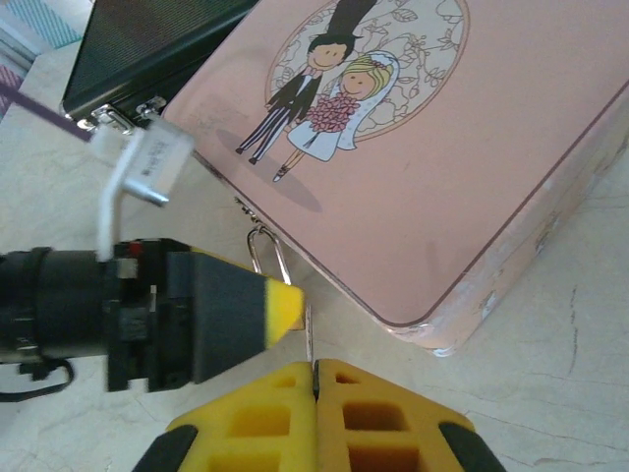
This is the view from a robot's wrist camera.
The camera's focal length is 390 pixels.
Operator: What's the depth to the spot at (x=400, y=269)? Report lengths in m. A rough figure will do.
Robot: Around 0.16 m.
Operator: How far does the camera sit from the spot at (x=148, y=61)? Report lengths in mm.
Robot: Around 364 mm.
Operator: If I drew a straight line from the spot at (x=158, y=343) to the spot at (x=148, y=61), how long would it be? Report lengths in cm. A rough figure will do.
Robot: Around 30 cm.
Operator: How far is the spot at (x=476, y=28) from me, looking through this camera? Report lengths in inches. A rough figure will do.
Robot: Around 7 in.
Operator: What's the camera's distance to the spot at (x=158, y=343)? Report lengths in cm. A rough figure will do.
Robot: Around 18 cm.
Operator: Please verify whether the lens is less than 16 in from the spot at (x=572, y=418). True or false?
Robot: True.
